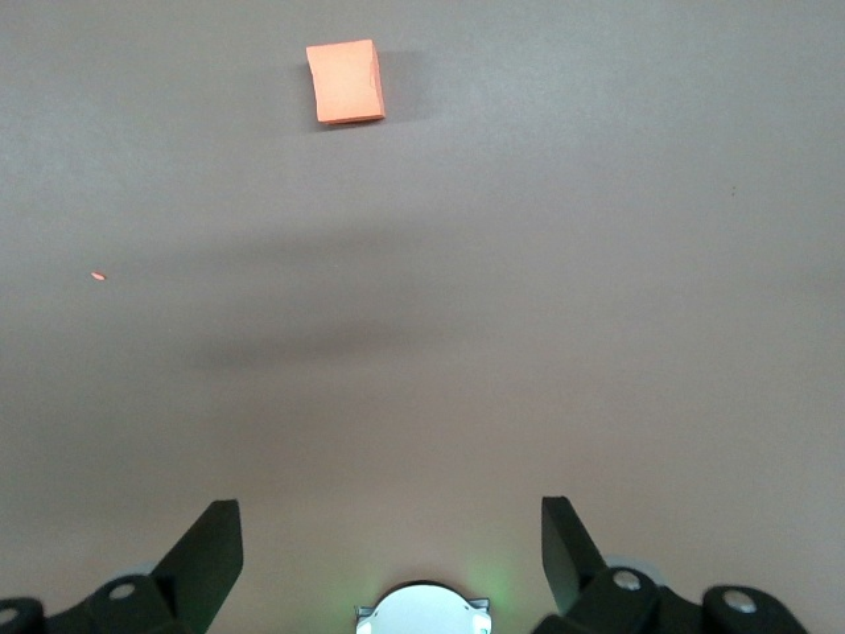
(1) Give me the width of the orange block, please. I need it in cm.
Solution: ~6.1 centimetres
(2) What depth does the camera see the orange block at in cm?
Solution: ~45.6 centimetres
